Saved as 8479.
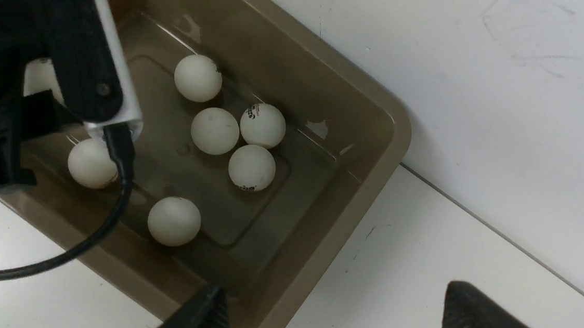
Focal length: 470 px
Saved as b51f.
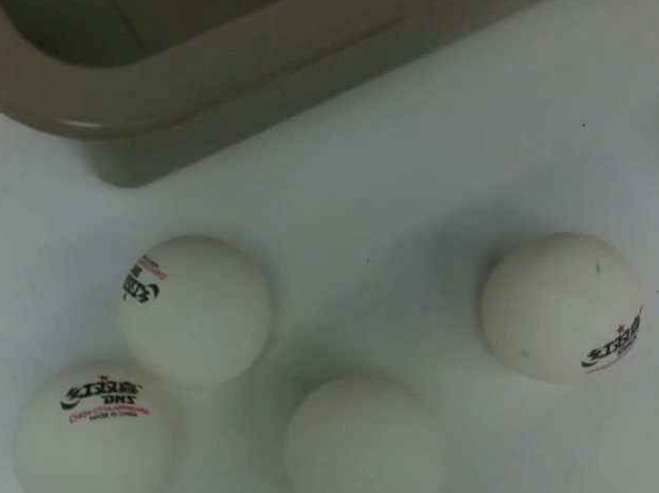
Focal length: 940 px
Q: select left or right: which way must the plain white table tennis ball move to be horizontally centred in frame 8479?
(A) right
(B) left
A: A
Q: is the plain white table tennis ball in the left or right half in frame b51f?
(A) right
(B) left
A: B
